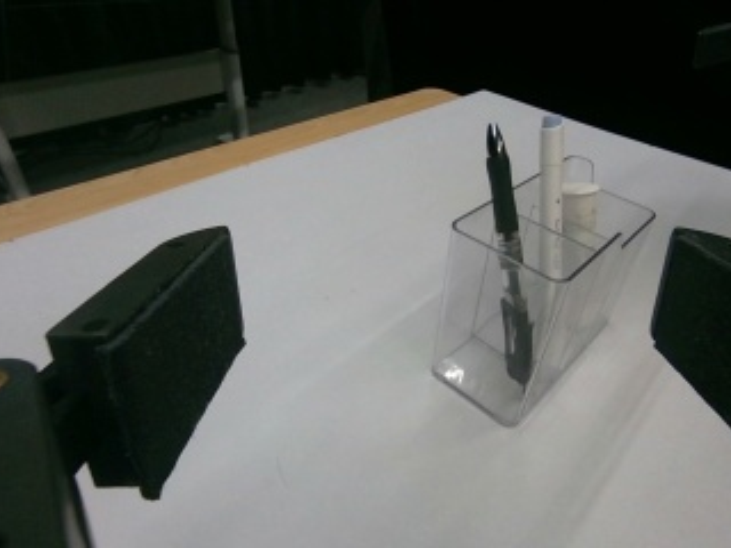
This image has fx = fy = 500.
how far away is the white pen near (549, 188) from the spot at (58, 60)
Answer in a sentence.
It comes to 211 centimetres.
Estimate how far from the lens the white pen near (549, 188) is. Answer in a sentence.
I'd estimate 27 centimetres.
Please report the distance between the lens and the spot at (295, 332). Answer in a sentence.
The camera is 32 centimetres from the spot at (295, 332).
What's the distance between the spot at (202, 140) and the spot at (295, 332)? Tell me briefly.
Roughly 209 centimetres.
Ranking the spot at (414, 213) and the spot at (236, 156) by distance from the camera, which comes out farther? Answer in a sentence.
The more distant is the spot at (236, 156).
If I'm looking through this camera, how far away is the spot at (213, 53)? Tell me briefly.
Roughly 185 centimetres from the viewpoint.
